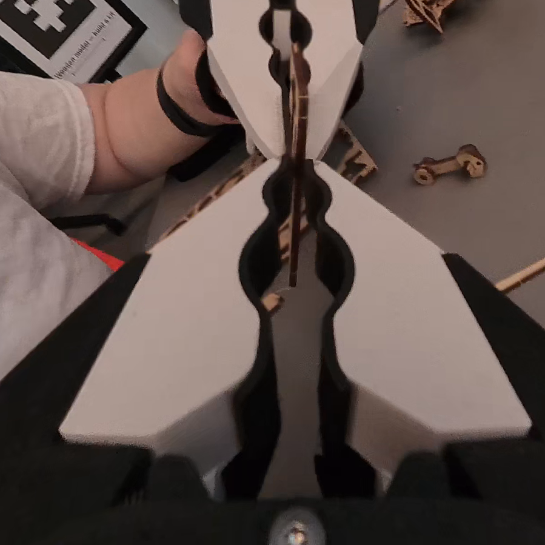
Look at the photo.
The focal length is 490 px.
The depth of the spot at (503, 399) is 3 inches.
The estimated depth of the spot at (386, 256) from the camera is 4 inches.
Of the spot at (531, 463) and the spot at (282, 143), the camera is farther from the spot at (282, 143).
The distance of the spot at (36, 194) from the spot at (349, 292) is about 17 inches.
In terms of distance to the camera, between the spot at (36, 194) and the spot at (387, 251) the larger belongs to the spot at (36, 194).
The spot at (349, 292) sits 3 inches from the camera.
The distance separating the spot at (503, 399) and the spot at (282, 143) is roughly 4 inches.
